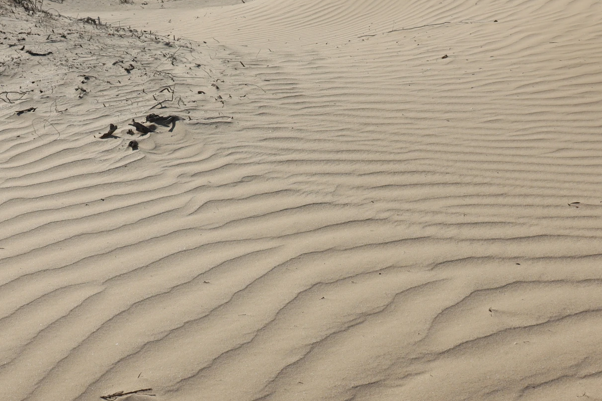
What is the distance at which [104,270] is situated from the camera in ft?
9.45

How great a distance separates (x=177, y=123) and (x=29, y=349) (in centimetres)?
228

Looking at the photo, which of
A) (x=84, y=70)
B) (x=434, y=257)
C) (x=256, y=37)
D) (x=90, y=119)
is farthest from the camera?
(x=256, y=37)

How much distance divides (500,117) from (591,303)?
2552mm

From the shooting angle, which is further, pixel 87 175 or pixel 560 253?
pixel 87 175

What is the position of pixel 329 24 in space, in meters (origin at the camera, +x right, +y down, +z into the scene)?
(0.37, -2.40, 9.09)

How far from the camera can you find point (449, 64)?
6.37 m

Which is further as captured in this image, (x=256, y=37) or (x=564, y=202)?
(x=256, y=37)

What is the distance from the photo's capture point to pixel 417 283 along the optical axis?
287 centimetres

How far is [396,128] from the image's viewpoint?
15.4 ft

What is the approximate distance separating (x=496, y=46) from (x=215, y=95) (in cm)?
322

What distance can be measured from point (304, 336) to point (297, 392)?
29cm

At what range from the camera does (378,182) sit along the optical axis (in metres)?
3.79

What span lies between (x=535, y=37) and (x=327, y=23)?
3.11m

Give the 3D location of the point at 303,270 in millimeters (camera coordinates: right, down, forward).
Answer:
(7, 304, 2928)

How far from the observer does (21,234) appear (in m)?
3.14

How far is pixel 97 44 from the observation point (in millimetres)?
6329

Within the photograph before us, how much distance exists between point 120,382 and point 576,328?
1707 millimetres

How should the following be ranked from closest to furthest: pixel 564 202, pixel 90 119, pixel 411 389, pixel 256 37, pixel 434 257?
1. pixel 411 389
2. pixel 434 257
3. pixel 564 202
4. pixel 90 119
5. pixel 256 37

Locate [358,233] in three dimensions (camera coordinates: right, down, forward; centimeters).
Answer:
(27, 16, 323)

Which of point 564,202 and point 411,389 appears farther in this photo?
point 564,202

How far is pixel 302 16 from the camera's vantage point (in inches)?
381

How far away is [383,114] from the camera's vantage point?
4.99 meters
